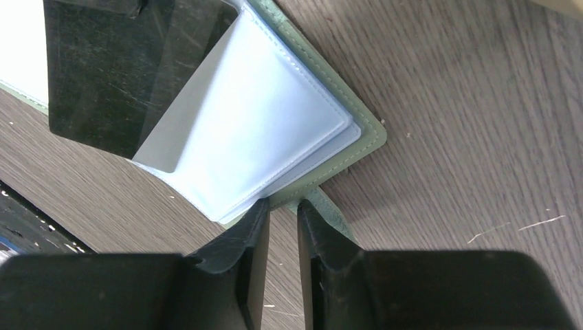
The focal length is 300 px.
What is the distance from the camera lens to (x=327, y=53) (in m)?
0.104

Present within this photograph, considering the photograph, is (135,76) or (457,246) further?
(457,246)

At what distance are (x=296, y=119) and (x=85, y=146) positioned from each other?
0.119 m

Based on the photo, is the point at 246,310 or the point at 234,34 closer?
the point at 246,310

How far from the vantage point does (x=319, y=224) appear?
10.5cm

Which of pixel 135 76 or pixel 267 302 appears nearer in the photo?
pixel 135 76

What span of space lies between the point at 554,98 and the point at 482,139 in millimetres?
24

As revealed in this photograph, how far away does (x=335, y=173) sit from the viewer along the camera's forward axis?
0.133m

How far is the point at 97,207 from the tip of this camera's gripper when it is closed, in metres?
0.124

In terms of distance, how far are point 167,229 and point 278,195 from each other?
0.086 m

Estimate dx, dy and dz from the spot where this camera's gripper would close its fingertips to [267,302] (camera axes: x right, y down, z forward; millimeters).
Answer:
(-12, 78, 65)

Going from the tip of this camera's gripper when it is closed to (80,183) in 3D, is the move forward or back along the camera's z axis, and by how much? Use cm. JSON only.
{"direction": "forward", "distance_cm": 2.8}

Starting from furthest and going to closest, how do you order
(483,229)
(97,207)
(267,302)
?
1. (267,302)
2. (97,207)
3. (483,229)

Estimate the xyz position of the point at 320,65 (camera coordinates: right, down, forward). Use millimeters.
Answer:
(11, -36, 105)

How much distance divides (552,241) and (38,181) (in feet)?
0.922

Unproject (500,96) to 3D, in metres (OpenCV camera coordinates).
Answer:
(0.073, -0.025, 0.101)

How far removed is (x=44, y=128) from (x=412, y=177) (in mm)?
185

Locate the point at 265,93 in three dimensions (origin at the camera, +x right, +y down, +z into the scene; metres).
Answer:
(-0.009, -0.029, 0.113)

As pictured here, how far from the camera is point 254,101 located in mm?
115

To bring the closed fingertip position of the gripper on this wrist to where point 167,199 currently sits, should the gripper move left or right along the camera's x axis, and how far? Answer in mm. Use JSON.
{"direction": "left", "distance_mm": 66}

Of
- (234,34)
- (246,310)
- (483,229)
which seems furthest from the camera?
(483,229)

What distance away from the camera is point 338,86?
108 mm

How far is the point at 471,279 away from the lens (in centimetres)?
3.2

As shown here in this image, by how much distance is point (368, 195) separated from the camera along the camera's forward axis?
0.138 m

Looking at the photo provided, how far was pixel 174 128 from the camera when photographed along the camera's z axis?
0.126 metres

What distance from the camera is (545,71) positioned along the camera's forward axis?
94 mm

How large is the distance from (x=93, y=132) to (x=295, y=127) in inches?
3.39
